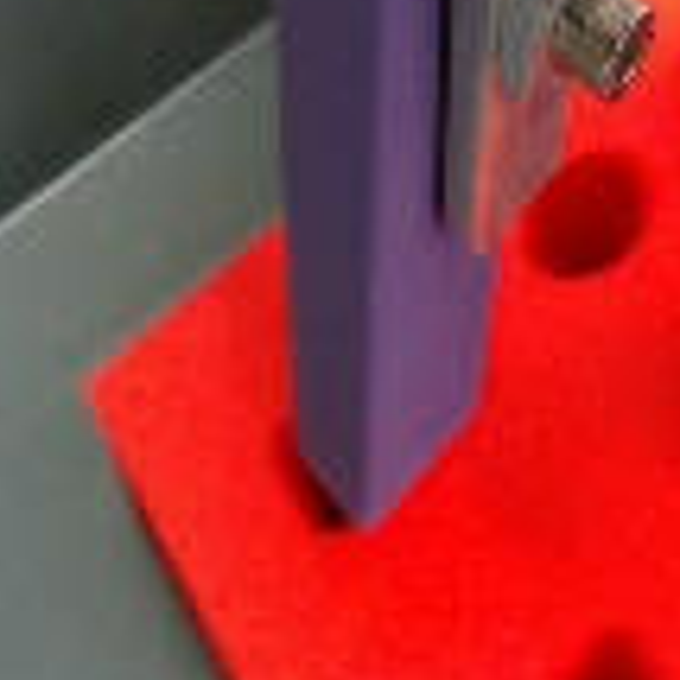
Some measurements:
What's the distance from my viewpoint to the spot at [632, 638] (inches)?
8.2 in.
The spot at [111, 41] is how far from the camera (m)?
0.323 m.
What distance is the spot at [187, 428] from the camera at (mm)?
233 mm.
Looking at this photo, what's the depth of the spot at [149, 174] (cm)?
32.6 cm.
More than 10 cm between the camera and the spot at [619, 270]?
Yes.
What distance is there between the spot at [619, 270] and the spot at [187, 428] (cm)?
10.9 cm.
